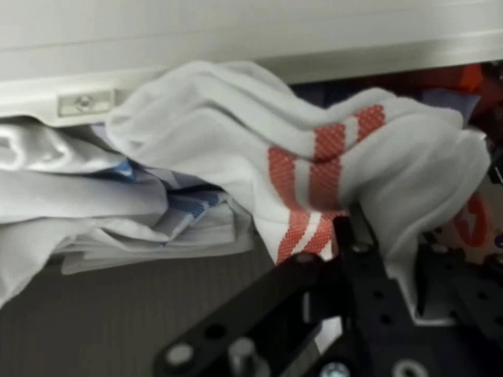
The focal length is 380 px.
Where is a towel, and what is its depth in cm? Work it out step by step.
Location: (382, 152)
Opposite edges: (116, 108), (454, 214)
Apparent size = √((454 - 116)² + (214 - 108)²) = 354 px
True size ≈ 13.4 cm
Depth = focal length × true size / apparent size = 380 × 13.4 / 354 = 14.4 cm
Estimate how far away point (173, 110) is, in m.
0.148
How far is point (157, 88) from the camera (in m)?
0.144
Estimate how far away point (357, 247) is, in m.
0.129
